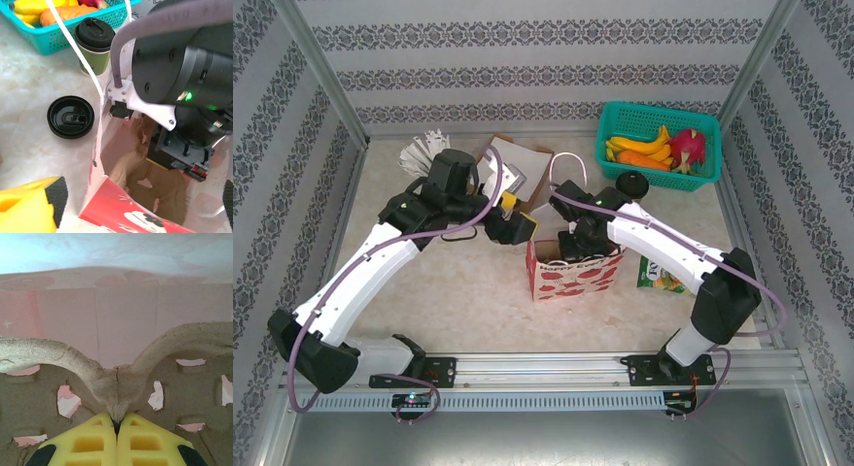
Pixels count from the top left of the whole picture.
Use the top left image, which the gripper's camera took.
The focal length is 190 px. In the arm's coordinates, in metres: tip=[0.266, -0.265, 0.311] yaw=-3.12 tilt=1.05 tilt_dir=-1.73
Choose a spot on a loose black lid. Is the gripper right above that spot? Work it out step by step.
Loose black lid: pixel (70, 116)
Spot straight below the gripper: (94, 223)
Gap right in the picture ≈ -0.077 m
Gap up in the picture ≈ 0.193 m
Picture right, in the arm's axes = (cos(yaw), sin(yaw)) = (cos(-3.12), sin(-3.12)) = (-1.000, -0.022)
Picture up, in the arm's axes = (-sin(yaw), cos(yaw)) = (0.022, -1.000)
Move = gap right * picture right + gap up * picture up = -0.077 * (-1.000, -0.022) + 0.193 * (0.022, -1.000) = (0.081, -0.191) m
Target = tip + move = (0.266, -0.265) + (0.081, -0.191) = (0.347, -0.456) m
Distance to move = sqrt(0.081^2 + (-0.191)^2) = 0.207 m
Lined up (within 0.02 m)? 0.207 >= 0.02, so no
